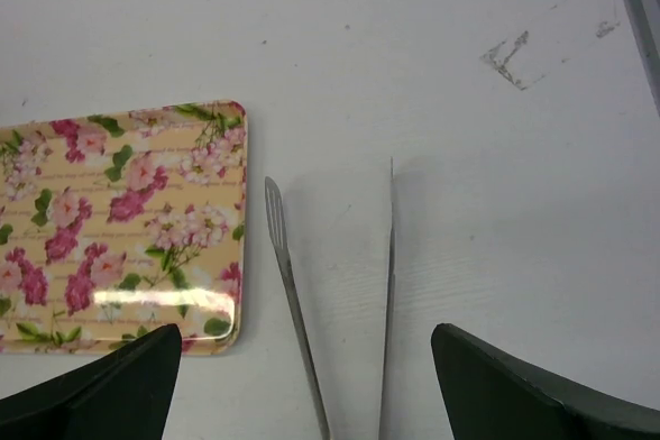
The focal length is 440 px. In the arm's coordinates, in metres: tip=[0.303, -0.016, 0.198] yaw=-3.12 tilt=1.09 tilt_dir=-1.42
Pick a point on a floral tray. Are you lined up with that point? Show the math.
Floral tray: at (98, 223)
Spot straight below the gripper: (366, 334)
Gap right in the image ~ -0.233 m
Gap up in the image ~ 0.097 m
Image right, in the arm's axes = (cos(yaw), sin(yaw)) = (cos(-3.12), sin(-3.12)) = (-1.000, -0.022)
Image up, in the arm's axes = (-sin(yaw), cos(yaw)) = (0.022, -1.000)
Move = gap right * image right + gap up * image up = -0.233 * (-1.000, -0.022) + 0.097 * (0.022, -1.000) = (0.235, -0.092) m
Target = tip + move = (0.303, -0.016) + (0.235, -0.092) = (0.538, -0.108) m
Length of the move = sqrt(0.235**2 + (-0.092)**2) = 0.252 m
Lined up (within 0.02 m)? 0.252 >= 0.02, so no
